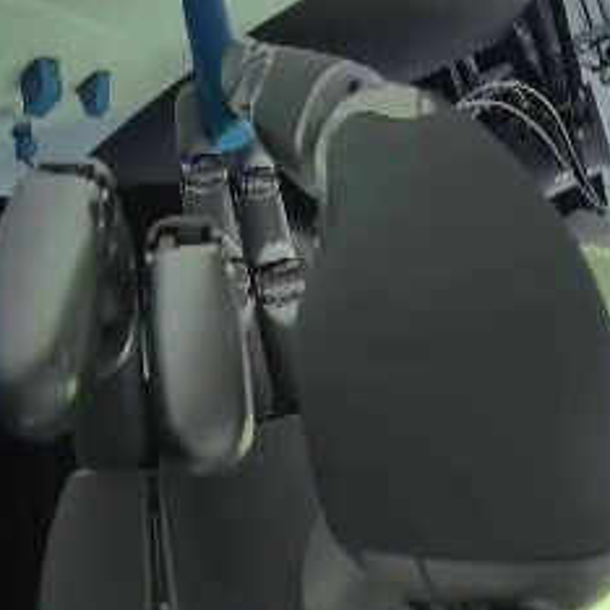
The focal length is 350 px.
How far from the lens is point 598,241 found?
1.195 ft

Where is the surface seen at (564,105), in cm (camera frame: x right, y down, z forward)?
(41.9, -23.8, 42.5)

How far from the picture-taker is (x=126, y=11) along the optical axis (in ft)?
0.442

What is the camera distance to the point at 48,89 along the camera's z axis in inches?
5.23

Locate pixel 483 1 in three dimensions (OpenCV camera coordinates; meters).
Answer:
(0.197, -0.262, 0.290)

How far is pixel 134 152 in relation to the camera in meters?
0.327

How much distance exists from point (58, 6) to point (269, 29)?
152mm

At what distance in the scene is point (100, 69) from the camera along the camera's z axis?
168 millimetres

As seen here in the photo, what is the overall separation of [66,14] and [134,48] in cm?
5.5

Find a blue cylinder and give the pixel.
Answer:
(212,66)

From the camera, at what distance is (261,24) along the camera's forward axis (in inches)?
8.14

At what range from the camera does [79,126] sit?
21.9 cm

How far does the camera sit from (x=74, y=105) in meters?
0.188

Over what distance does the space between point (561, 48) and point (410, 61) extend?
27.9 centimetres
